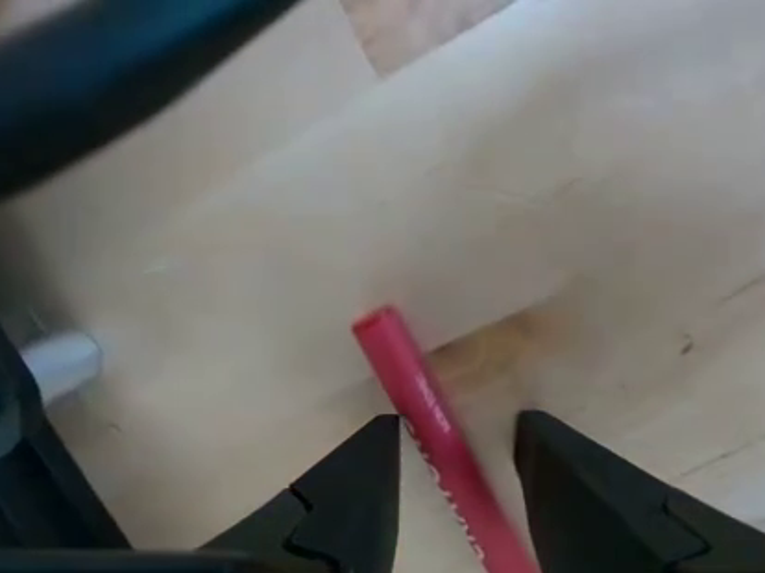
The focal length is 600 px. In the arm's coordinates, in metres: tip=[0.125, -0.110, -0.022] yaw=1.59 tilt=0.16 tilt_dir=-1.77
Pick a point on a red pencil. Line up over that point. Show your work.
Red pencil: at (440, 459)
Where the gripper would land: (465, 443)
Gap right in the picture: about -0.004 m
Gap up in the picture: about 0.001 m
Picture right, in the arm's axes = (cos(yaw), sin(yaw)) = (cos(1.59), sin(1.59)) = (-0.019, 1.000)
Picture up, in the arm's axes = (-sin(yaw), cos(yaw)) = (-1.000, -0.019)
Move = gap right * picture right + gap up * picture up = -0.004 * (-0.019, 1.000) + 0.001 * (-1.000, -0.019) = (-0.001, -0.004) m
New position = tip + move = (0.125, -0.110) + (-0.001, -0.004) = (0.124, -0.114) m
Length of the move = sqrt((-0.001)^2 + (-0.004)^2) = 0.004 m
Lined up already (within 0.02 m)? 0.004 < 0.02, so yes
